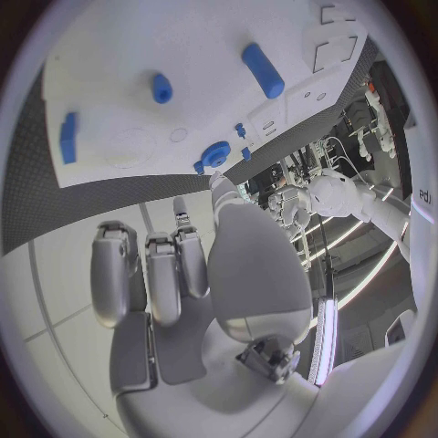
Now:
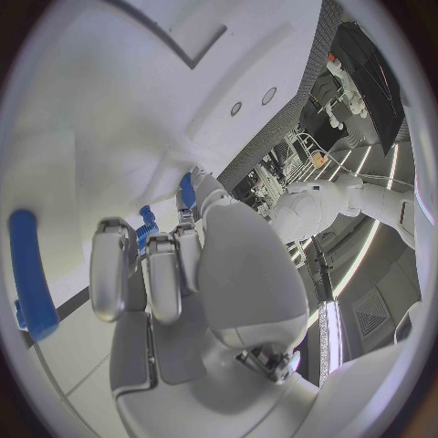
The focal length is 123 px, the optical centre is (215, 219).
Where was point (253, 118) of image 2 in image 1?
[309, 106]
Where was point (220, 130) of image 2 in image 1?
[295, 102]
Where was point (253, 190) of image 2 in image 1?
[274, 185]
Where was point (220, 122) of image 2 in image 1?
[298, 98]
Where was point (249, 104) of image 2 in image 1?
[311, 96]
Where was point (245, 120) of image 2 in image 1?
[305, 105]
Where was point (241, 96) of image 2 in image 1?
[311, 90]
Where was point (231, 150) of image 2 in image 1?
[290, 121]
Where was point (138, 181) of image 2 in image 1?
[257, 100]
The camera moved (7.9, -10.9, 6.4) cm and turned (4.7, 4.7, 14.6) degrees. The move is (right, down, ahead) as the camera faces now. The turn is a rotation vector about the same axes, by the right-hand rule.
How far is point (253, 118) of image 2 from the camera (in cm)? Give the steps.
In image 1: (309, 106)
Lens distortion: too large to triangulate
Depth: about 13.2 cm
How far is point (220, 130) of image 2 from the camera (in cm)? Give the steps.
In image 1: (295, 102)
Lens distortion: too large to triangulate
Depth: about 11.3 cm
